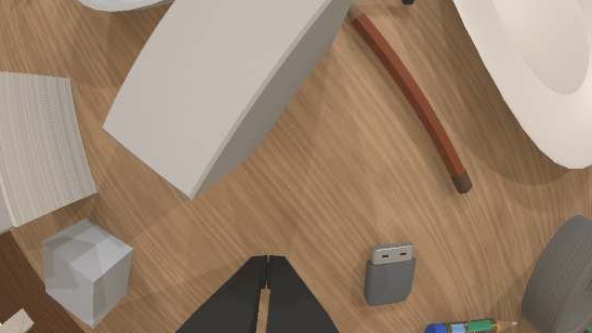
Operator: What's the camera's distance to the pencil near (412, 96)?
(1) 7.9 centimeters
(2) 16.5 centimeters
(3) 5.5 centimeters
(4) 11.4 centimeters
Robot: 4
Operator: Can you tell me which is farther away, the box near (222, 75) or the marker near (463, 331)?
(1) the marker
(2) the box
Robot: 1
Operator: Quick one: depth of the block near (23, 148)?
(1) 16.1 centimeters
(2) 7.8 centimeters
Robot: 2
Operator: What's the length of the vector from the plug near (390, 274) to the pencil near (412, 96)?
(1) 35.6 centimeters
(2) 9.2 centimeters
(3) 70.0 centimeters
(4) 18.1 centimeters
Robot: 2
